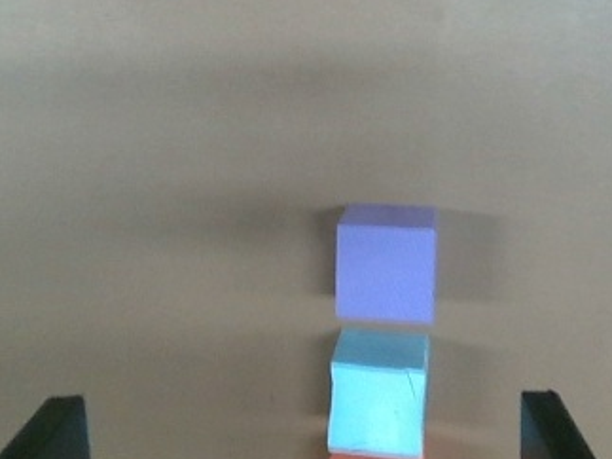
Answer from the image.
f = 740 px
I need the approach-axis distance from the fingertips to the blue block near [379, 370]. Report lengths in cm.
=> Looking down the gripper's axis, the fingertips are behind the blue block near [379, 370] by 28.9 centimetres.
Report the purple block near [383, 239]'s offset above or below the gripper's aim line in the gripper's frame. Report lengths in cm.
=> In gripper coordinates, the vertical correction needed to align with the purple block near [383, 239] is 3.6 centimetres down.
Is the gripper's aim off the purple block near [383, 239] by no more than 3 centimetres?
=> no
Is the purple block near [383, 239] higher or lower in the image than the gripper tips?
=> In the image, the purple block near [383, 239] appears higher than the gripper tips.
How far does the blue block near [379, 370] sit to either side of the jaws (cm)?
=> The lateral shift required before the jaws line up with the blue block near [379, 370] is 3.0 centimetres right.
